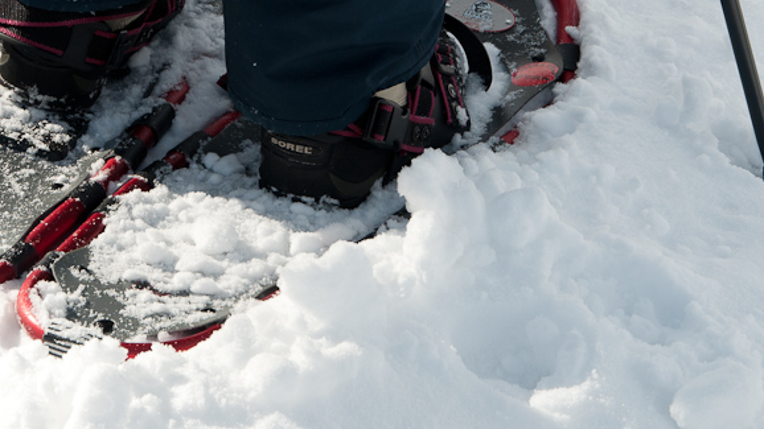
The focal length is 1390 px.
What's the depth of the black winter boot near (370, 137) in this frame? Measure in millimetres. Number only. 1165
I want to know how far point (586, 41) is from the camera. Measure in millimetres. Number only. 1349
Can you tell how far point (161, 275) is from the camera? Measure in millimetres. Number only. 1117
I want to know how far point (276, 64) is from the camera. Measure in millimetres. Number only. 1111
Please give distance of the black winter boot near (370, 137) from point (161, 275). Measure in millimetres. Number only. 206
